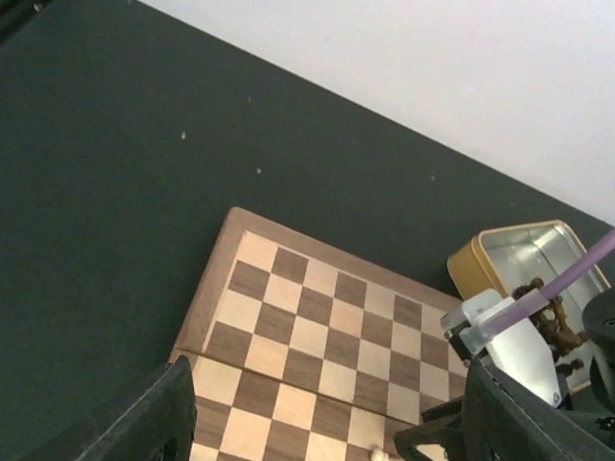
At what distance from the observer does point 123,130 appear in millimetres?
461

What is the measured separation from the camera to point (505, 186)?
2.243 feet

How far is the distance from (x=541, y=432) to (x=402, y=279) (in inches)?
15.90

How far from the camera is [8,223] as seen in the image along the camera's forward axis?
367mm

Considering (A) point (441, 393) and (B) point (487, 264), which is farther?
(B) point (487, 264)

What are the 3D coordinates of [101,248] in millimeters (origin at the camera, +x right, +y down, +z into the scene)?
(-168, 15, 385)

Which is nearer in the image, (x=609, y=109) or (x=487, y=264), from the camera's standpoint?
(x=487, y=264)

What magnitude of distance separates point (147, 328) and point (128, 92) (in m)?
0.26

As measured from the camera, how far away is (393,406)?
377 mm

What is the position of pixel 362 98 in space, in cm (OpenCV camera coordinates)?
(8.0, -19.1, 66.8)

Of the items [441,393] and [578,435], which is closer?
[578,435]

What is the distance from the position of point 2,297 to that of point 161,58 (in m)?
0.33

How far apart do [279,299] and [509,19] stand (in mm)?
444

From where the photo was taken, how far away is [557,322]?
524 millimetres

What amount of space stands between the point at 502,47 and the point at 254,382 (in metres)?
0.51

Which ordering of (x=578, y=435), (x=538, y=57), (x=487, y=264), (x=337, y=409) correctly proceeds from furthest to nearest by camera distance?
1. (x=538, y=57)
2. (x=487, y=264)
3. (x=337, y=409)
4. (x=578, y=435)

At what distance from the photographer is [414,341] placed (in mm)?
423

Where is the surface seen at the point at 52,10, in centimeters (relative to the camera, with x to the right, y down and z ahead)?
(-28.1, -24.4, 51.9)

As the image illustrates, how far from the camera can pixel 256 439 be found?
0.32 meters

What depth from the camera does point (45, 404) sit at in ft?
1.02

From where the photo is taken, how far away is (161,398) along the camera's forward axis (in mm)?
79

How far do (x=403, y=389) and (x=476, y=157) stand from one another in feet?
1.48

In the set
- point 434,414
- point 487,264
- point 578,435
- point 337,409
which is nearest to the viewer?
point 578,435
